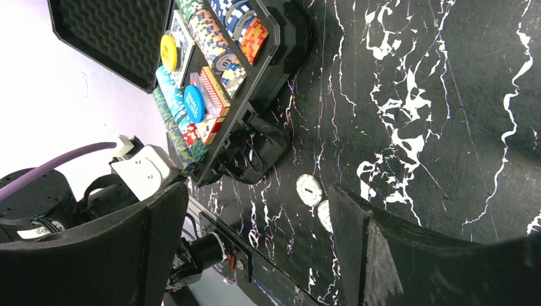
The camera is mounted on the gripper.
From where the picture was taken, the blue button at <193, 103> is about three hundred fifty-six millimetres away.
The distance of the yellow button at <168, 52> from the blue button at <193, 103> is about ninety-seven millimetres.
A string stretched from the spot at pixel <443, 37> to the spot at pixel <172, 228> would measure two hundred thirteen millimetres.
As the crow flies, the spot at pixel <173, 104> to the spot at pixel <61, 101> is three hundred thirty-six millimetres.
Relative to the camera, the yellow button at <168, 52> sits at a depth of three hundred eighty-nine millimetres.
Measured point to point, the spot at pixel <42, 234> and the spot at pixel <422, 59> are three hundred fifty millimetres apart.
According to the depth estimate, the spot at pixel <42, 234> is two hundred forty-four millimetres from the camera.
